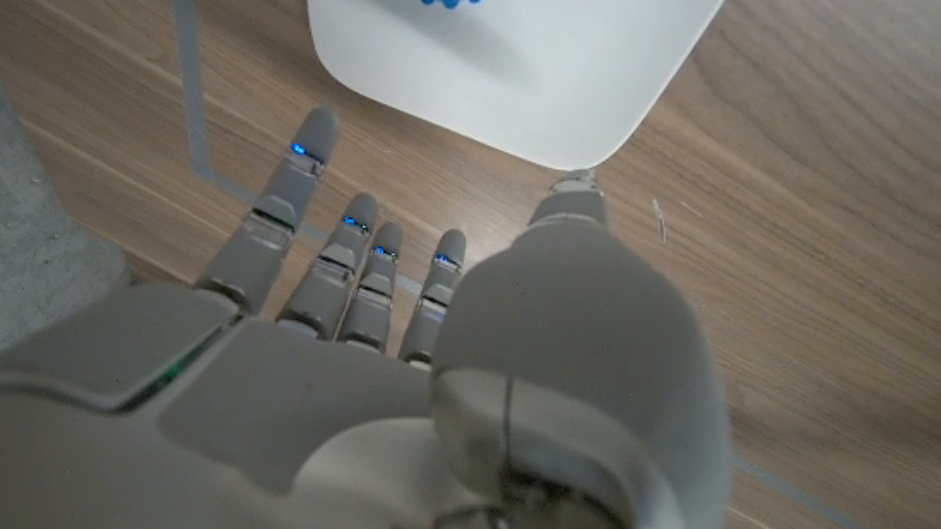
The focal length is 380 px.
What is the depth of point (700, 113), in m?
0.221
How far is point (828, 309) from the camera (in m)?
0.279
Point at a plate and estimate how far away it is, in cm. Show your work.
Pixel: (575, 59)
Opposite edges: (317, 53), (688, 53)
Span in the image = 688 − 317 = 371 px
True span ≈ 20.8 cm
Depth = focal length × true span / span in the image = 380 × 20.8 / 371 = 21.3 cm
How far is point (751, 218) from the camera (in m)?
0.252
